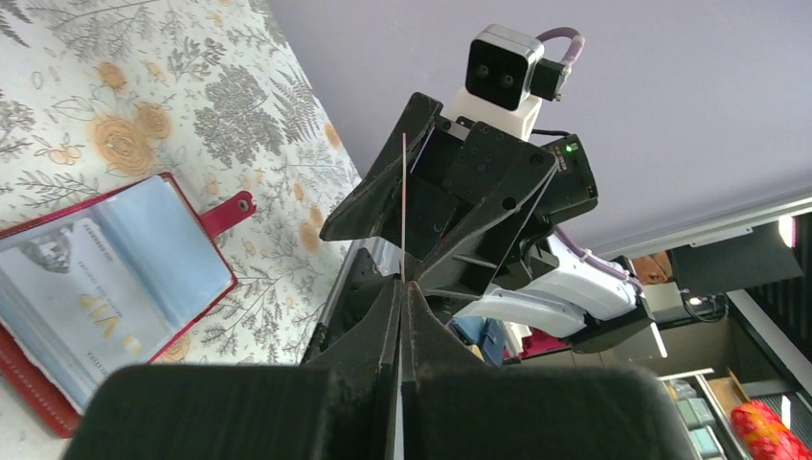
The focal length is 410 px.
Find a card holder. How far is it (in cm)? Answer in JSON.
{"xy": [117, 273], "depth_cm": 24.3}
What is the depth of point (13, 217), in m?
0.215
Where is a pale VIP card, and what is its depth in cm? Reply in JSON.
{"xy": [69, 273], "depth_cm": 21.8}
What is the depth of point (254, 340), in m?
0.346
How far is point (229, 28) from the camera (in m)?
0.463
